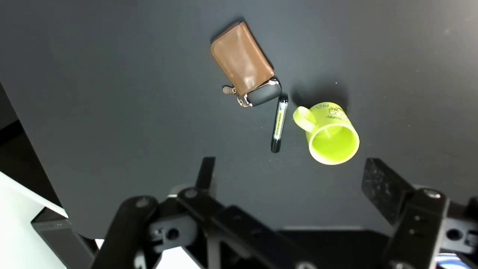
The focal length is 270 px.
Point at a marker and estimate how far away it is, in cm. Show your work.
Position in the image: (279, 121)
Edge pixels: (274, 153), (284, 93)
Size in pixels = √((284 - 274)² + (153 - 93)²) = 61 px
Real size ≈ 13.3 cm
Depth = focal length · real size / size in pixels = 270 · 13.3 / 61 = 58.9 cm
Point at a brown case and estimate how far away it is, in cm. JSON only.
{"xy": [243, 56], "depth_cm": 49.0}
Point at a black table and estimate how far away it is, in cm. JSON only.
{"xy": [130, 112], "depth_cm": 59.6}
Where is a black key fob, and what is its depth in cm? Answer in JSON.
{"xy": [264, 92], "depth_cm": 53.2}
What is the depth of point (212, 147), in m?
0.627
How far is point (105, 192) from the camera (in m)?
0.725
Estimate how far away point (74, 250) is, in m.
1.209
